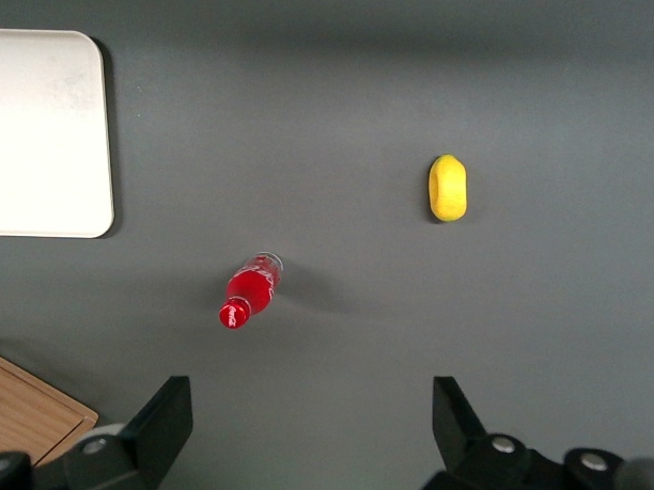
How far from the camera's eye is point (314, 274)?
0.59m

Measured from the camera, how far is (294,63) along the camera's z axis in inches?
21.07

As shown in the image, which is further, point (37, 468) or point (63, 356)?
point (63, 356)

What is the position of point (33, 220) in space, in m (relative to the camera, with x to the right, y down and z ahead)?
(-0.413, -0.035, 0.581)

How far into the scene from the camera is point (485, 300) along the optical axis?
589mm

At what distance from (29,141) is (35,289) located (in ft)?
0.69

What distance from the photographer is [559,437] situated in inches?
24.69

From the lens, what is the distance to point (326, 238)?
0.58m

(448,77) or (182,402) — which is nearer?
(182,402)

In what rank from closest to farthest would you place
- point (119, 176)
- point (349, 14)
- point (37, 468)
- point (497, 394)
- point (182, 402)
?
point (37, 468)
point (182, 402)
point (349, 14)
point (119, 176)
point (497, 394)

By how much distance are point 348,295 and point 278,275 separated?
108 mm

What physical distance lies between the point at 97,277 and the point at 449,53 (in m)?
0.58

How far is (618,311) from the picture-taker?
1.930 feet

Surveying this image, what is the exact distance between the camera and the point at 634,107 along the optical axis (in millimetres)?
536

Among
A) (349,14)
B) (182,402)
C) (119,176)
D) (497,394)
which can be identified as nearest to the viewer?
(182,402)

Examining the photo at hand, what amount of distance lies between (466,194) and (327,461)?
0.46 meters

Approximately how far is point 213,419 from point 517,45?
2.246 ft

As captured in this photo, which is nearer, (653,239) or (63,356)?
(653,239)

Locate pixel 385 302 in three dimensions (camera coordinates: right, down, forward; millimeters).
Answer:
(84, 83, 593)

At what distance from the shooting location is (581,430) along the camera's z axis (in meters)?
0.62

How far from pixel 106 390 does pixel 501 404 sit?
60.3 centimetres

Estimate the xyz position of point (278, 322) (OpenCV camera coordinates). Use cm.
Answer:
(-7.1, 11.4, 60.2)

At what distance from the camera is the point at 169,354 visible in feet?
2.02
